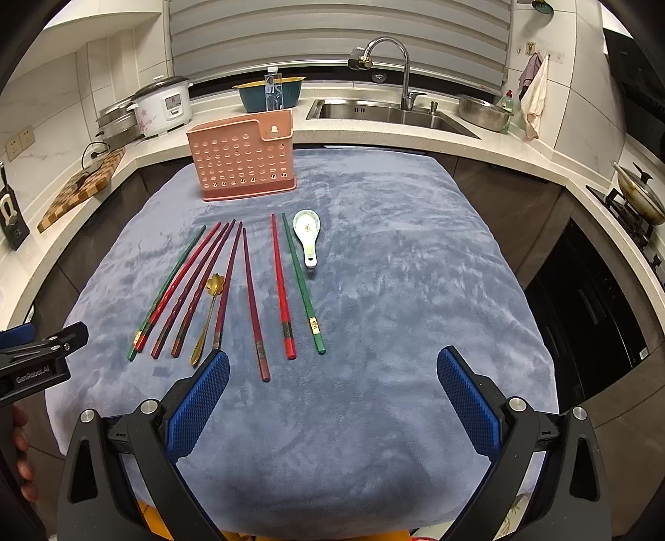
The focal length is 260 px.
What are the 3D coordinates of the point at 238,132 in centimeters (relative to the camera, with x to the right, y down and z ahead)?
(-15.4, -23.7, 34.4)

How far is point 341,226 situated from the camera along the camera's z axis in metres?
0.361

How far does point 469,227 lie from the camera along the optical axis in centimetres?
36.9

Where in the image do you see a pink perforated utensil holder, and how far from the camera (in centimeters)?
[243, 160], 38.6 centimeters

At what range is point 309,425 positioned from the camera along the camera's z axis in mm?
192

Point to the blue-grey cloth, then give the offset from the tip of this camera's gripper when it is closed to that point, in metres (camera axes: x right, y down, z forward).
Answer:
[395,291], offset (0.068, -0.023, 0.156)

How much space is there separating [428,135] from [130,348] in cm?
78.6

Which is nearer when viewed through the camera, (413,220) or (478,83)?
(413,220)

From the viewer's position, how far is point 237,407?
200 millimetres

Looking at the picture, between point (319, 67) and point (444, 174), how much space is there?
90.1cm

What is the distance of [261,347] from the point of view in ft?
0.784

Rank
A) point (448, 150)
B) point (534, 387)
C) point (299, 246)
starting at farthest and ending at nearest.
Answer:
point (448, 150) > point (299, 246) > point (534, 387)

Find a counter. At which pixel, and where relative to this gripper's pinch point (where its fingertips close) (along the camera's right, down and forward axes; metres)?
(374,137), offset (0.104, -0.405, 0.464)

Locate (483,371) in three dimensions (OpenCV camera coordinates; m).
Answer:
(0.151, 0.092, 0.217)

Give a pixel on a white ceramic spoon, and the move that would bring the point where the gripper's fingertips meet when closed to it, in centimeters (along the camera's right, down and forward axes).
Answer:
[308, 235], offset (-3.6, -9.6, 21.3)

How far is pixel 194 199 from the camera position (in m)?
0.443

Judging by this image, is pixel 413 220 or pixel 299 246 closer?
pixel 299 246

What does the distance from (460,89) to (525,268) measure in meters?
0.940

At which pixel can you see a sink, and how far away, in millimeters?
(387, 112), 933 millimeters

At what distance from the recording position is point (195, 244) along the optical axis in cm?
34.9

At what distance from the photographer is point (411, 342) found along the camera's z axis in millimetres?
243

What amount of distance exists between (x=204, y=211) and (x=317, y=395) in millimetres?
371
